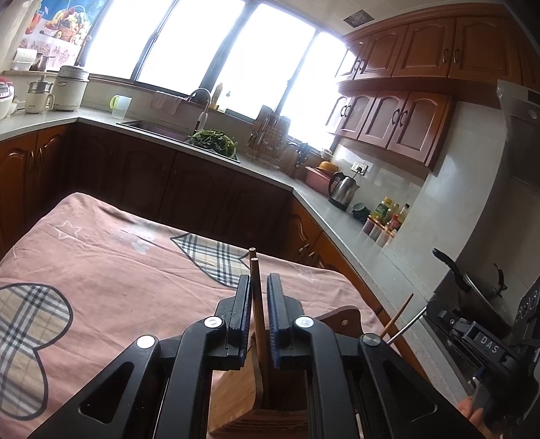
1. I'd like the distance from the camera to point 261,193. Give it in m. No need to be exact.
1.30
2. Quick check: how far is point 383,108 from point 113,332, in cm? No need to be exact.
155
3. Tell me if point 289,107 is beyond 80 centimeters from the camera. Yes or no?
yes
